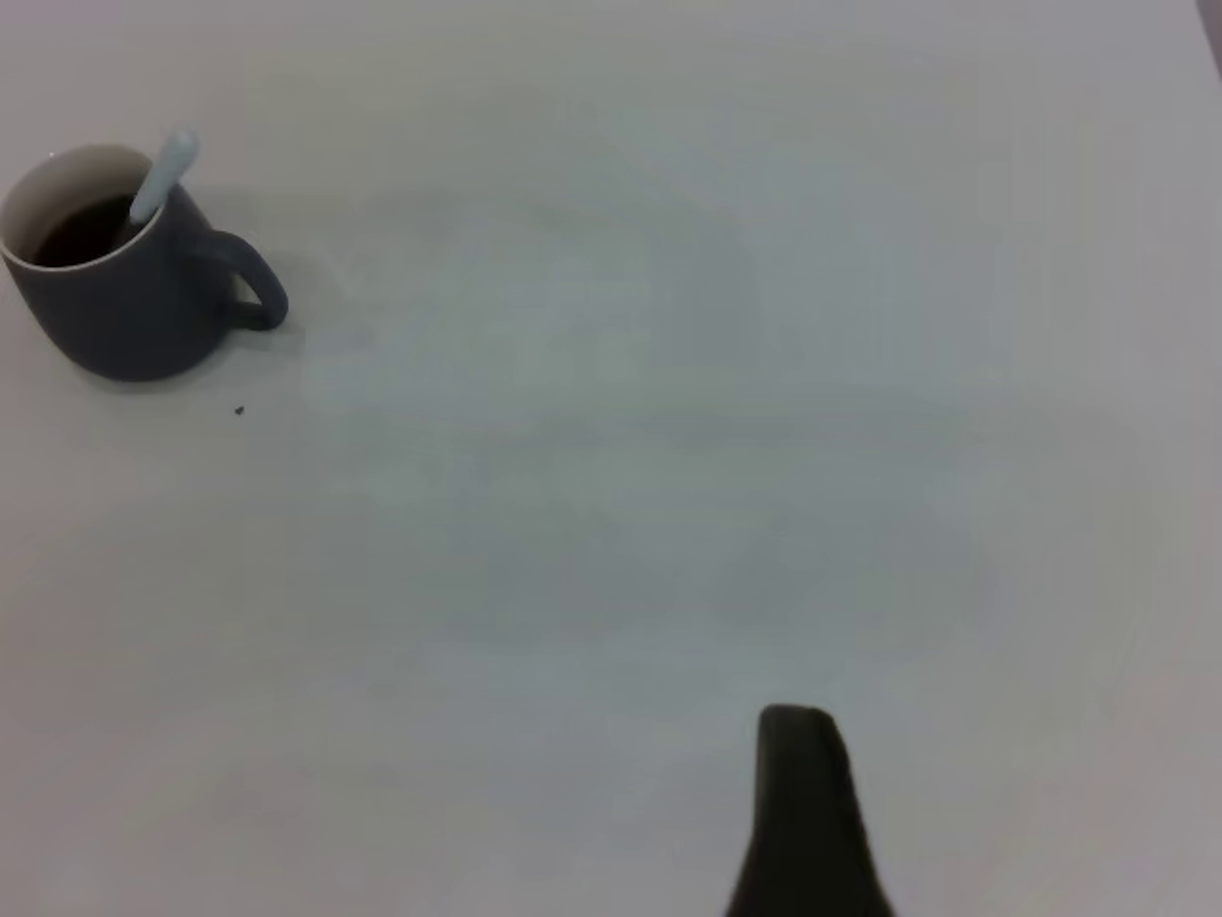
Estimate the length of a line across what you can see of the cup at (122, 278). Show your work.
Actual span ≈ 9.6 cm
Endpoints: (56, 345), (194, 207)
Span in pixels = √((194 − 56)² + (345 − 207)²) = 195 px
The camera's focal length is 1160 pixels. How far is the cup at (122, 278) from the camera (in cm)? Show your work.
Depth = focal length × actual span / span in pixels = 1160 × 9.6 / 195 = 57.1 cm
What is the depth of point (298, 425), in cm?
57.6
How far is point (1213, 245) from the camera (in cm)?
60.9
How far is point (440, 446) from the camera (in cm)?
56.7
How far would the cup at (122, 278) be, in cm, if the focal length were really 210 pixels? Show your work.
Depth = focal length × actual span / span in pixels = 210 × 9.6 / 195 = 10.3 cm
